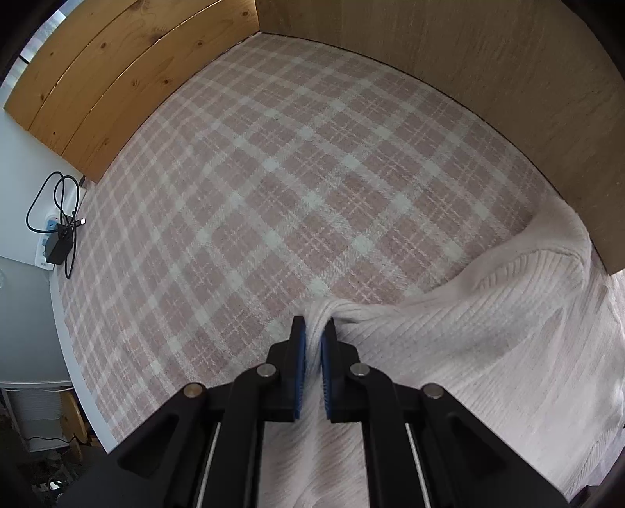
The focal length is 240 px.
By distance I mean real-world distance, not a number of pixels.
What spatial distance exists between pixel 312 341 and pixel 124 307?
244mm

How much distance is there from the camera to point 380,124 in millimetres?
190

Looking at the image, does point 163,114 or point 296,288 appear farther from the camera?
point 163,114

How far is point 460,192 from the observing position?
0.163 metres

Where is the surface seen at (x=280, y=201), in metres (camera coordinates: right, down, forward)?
(-0.027, -0.050, 0.194)

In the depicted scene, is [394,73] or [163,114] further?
[163,114]

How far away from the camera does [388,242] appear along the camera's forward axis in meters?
0.168

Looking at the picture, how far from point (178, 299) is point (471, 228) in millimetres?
255

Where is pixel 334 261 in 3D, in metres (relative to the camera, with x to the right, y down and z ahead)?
(0.015, 0.000, 0.175)

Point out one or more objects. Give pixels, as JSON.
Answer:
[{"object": "sweater", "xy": [488, 331]}]

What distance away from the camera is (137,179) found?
0.253 metres

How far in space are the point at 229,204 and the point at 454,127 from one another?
0.737 ft

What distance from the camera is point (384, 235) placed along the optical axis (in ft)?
0.558

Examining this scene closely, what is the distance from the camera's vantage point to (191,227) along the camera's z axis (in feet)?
0.675

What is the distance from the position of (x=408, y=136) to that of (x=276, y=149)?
0.121 meters

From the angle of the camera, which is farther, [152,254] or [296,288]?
[152,254]

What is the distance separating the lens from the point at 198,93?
0.852 feet

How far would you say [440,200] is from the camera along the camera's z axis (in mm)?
165
